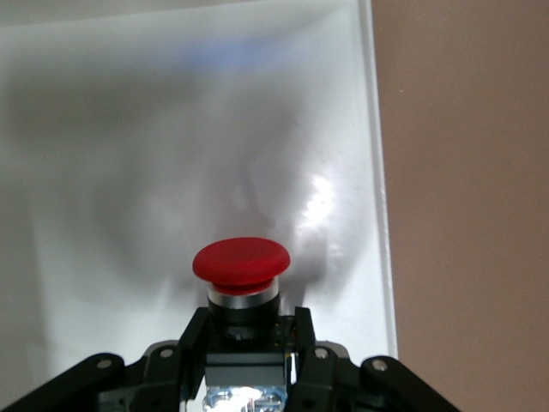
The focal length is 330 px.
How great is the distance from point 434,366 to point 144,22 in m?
0.285

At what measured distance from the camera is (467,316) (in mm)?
227

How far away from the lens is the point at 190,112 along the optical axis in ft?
0.608

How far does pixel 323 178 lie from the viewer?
19.4 centimetres

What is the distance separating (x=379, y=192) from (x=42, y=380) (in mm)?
236

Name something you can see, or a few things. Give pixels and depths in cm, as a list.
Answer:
- red button [240,262]: 13.0 cm

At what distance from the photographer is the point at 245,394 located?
5.12 inches

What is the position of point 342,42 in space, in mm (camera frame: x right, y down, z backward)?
(37, -92, -184)

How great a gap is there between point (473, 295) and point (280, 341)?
0.164m

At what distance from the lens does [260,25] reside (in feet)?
0.591

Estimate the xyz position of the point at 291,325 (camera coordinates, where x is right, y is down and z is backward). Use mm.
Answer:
(6, 50, -141)

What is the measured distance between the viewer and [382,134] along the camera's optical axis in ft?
0.685

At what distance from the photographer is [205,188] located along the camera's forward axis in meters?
0.192

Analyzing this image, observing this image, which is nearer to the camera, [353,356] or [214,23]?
[214,23]

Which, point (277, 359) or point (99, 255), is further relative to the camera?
point (99, 255)

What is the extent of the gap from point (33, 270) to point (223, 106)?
14.9cm

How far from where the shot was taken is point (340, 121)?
0.625 feet

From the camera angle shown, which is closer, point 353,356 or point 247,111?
point 247,111
